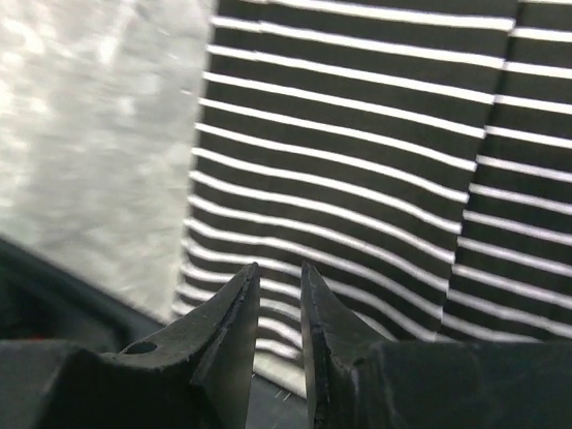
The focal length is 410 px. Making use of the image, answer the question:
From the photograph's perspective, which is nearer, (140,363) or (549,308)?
(140,363)

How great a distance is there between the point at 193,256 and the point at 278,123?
0.254ft

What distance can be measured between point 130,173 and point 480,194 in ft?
0.511

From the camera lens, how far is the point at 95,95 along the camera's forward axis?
19.7 centimetres

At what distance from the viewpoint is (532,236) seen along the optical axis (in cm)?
13.2

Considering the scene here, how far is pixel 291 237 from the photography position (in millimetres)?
170

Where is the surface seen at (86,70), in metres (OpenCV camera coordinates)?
(-0.096, -0.069, 0.196)

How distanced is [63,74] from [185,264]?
11.1 cm

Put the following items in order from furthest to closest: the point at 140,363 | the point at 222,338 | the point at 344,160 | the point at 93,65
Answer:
the point at 93,65 → the point at 344,160 → the point at 222,338 → the point at 140,363

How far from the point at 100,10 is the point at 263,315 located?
0.512 feet

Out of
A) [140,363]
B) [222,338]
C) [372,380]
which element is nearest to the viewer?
[372,380]

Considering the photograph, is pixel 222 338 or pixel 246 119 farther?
pixel 246 119

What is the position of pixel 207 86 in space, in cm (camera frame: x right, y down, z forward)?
(-3.3, -5.3, 17.0)

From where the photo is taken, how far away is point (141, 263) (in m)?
0.210

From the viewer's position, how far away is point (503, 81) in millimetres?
127

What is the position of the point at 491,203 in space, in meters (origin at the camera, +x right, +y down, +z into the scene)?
(0.070, -0.004, 0.135)

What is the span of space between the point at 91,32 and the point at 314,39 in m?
0.111

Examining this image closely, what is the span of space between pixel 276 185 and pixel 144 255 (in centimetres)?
8.7

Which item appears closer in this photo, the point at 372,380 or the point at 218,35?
the point at 372,380

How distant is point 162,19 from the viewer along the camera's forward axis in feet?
0.565

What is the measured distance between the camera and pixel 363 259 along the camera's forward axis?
15.9 cm

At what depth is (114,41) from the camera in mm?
185

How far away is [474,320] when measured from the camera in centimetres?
14.6
